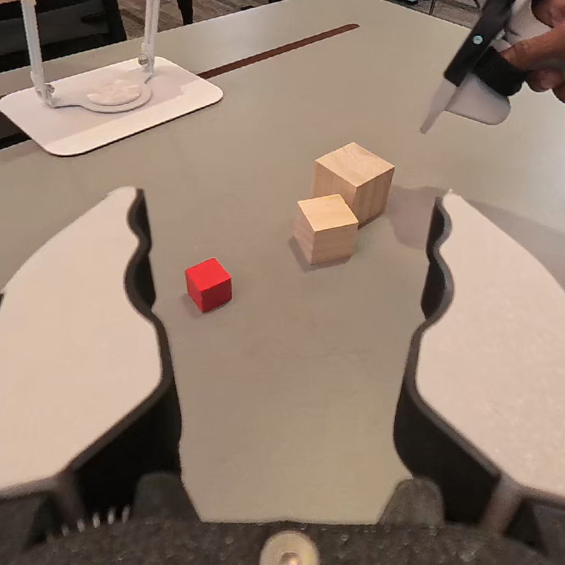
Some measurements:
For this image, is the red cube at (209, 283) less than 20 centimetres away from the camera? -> no
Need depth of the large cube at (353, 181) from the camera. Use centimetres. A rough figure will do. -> 41
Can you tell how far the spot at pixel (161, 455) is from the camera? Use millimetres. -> 79
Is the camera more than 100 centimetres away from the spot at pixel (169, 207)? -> no
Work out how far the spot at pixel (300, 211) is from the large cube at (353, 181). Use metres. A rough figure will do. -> 0.05
